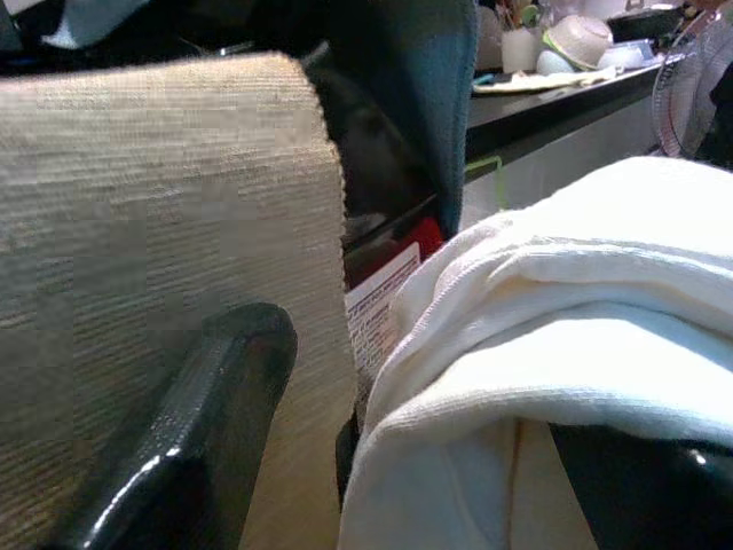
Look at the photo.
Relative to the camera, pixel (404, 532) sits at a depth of 10 centimetres.
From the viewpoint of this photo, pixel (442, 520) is 10 centimetres away.
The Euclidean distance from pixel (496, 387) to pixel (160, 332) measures 6 centimetres.
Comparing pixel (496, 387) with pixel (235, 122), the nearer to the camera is pixel (496, 387).
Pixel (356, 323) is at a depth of 15 centimetres.
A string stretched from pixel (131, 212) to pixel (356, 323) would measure 8 centimetres.
